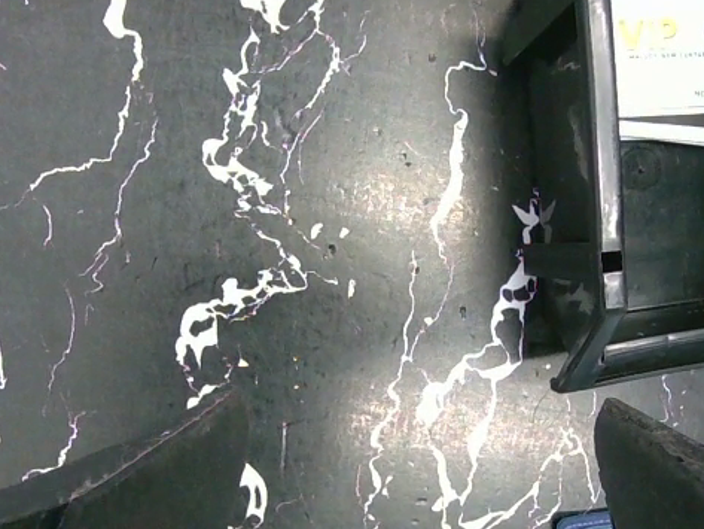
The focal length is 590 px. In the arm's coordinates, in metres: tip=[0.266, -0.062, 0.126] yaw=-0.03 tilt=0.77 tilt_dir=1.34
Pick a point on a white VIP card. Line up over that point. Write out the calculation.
White VIP card: at (680, 26)
Going straight down, the gripper lands at: (376, 347)
Gap right in the picture ≈ 0.128 m
Gap up in the picture ≈ 0.139 m
Picture right, in the arm's axes = (cos(yaw), sin(yaw)) = (cos(-0.03), sin(-0.03)) = (1.000, -0.030)
Picture up, in the arm's axes = (-sin(yaw), cos(yaw)) = (0.030, 1.000)
Move = gap right × picture right + gap up × picture up = 0.128 × (1.000, -0.030) + 0.139 × (0.030, 1.000) = (0.132, 0.135) m
New position = tip + move = (0.266, -0.062) + (0.132, 0.135) = (0.398, 0.073) m
Length of the move = √(0.132² + 0.135²) = 0.189 m
Lined up before the move (within 0.02 m)? 0.189 ≥ 0.02, so no
